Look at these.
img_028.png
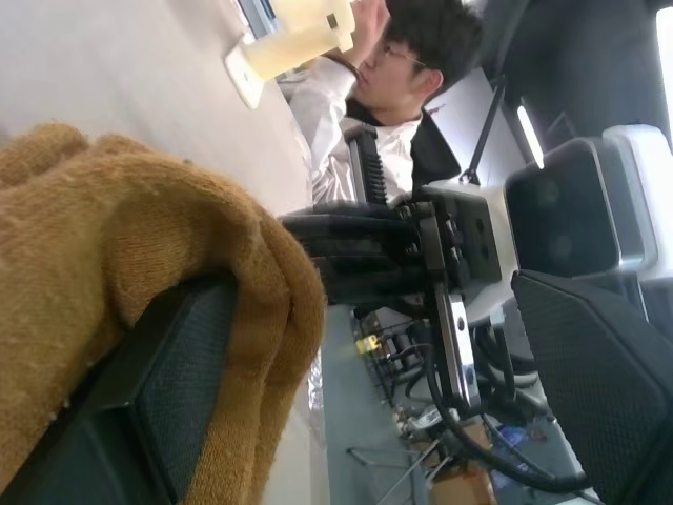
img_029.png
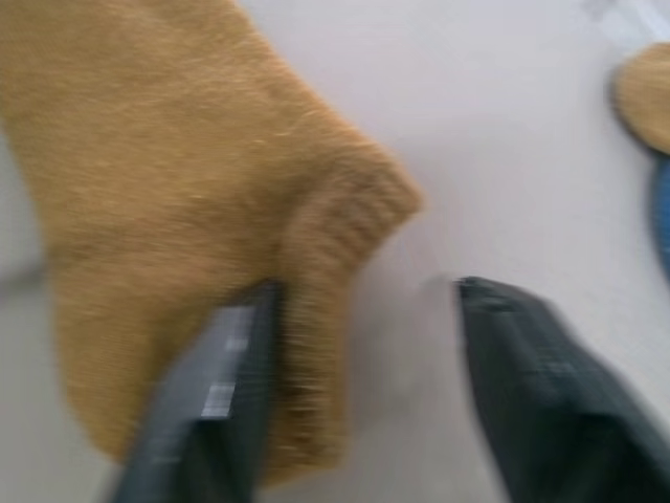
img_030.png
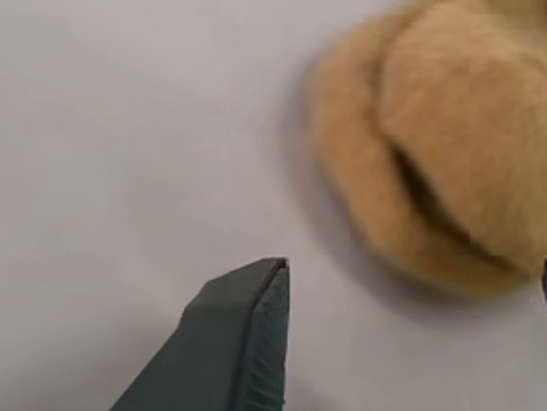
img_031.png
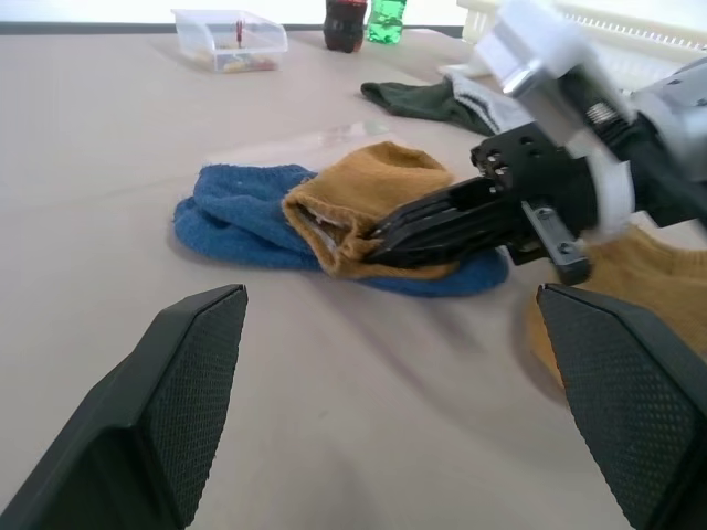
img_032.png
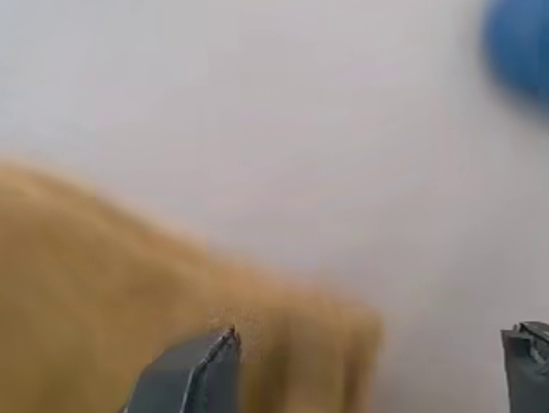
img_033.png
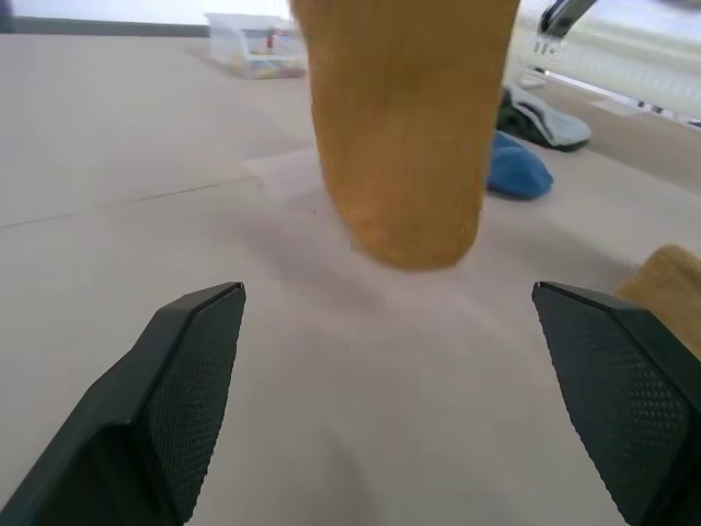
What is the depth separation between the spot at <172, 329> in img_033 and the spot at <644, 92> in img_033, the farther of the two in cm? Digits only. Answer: 36.4
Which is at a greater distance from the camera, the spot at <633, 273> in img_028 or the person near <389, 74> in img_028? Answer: person near <389, 74> in img_028
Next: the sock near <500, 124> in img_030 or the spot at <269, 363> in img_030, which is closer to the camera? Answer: spot at <269, 363> in img_030
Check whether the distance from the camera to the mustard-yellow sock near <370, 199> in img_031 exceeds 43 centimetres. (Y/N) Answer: N
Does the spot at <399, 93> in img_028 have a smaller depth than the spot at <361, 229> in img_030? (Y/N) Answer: N
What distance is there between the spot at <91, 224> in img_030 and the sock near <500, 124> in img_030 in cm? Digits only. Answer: 7.7
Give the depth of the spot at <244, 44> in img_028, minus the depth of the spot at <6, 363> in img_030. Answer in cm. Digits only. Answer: 29.7
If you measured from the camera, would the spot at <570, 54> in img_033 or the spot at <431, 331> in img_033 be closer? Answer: spot at <431, 331> in img_033
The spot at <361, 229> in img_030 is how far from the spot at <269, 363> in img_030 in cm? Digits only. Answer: 6.3
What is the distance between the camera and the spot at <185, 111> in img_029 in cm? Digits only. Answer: 11.0
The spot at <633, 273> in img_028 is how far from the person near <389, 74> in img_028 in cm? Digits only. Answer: 83.1
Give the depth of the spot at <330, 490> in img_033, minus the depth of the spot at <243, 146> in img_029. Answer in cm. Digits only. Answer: 2.5
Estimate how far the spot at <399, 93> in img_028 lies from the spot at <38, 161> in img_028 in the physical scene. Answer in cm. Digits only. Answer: 88.7
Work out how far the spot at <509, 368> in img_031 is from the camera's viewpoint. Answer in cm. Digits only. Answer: 19.3
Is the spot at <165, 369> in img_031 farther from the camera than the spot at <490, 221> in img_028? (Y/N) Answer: N
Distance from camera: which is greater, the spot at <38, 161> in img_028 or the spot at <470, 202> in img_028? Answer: spot at <470, 202> in img_028
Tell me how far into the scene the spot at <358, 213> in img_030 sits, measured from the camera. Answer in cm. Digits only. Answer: 14.7
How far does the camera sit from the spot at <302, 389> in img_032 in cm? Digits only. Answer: 10.7
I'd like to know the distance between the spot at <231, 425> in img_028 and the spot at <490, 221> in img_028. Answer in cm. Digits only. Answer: 11.5
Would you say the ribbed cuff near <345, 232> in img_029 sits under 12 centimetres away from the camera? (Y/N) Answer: Y
